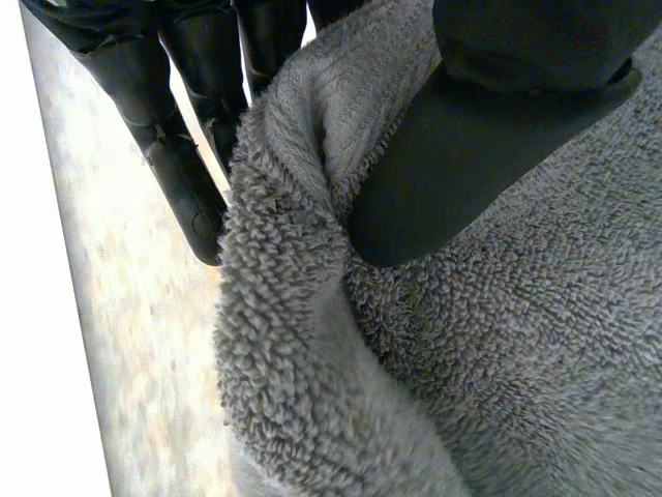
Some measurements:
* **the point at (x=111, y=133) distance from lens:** 74.0 centimeters.
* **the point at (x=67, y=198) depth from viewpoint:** 73.3 centimeters.
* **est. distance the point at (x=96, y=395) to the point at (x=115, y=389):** 3.4 centimeters.
